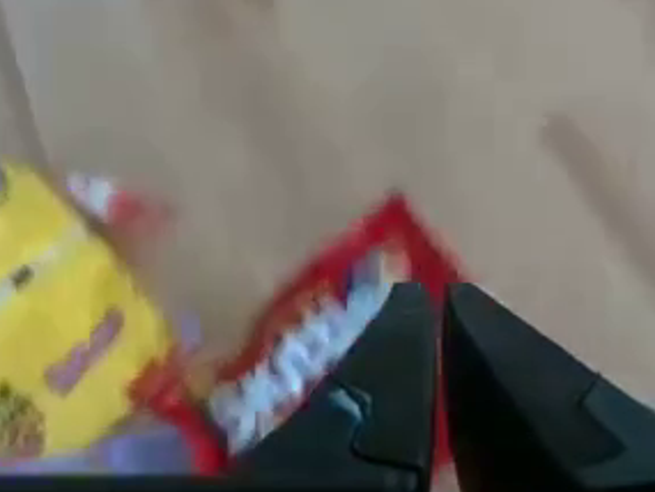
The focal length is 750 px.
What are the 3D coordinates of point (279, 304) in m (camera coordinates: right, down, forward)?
(-0.012, 0.015, 0.196)

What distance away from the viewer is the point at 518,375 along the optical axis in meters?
0.076

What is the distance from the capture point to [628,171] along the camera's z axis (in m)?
0.197

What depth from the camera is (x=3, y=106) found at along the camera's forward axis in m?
0.245

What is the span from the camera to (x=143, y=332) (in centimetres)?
19.5

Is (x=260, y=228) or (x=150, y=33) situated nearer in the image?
(x=260, y=228)

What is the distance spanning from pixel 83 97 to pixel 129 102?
0.054ft

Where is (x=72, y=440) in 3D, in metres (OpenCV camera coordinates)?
(-0.060, 0.046, 0.185)

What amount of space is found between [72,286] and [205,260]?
3.4 centimetres

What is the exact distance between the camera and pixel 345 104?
0.730ft

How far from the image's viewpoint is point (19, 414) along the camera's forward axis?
0.614 feet

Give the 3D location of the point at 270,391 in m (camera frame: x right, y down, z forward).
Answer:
(-0.013, 0.034, 0.179)

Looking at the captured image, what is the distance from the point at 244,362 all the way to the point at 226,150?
0.067m

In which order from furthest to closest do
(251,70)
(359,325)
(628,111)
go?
1. (251,70)
2. (628,111)
3. (359,325)

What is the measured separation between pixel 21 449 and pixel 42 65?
12.8 cm

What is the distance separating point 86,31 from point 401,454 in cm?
23.0

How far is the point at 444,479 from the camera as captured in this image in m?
0.174

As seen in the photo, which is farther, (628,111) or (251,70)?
(251,70)

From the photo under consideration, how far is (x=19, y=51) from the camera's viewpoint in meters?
0.255

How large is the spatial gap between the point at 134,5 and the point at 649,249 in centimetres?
18.3

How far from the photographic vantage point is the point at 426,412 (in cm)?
6.9

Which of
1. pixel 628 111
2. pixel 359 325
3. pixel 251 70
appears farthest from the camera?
pixel 251 70

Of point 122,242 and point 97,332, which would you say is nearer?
point 97,332
